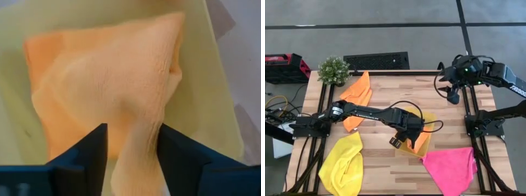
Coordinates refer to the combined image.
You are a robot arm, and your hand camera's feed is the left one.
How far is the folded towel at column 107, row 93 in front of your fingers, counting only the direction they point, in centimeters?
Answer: 4.0
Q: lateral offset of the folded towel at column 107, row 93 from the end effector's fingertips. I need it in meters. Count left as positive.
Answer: 0.015
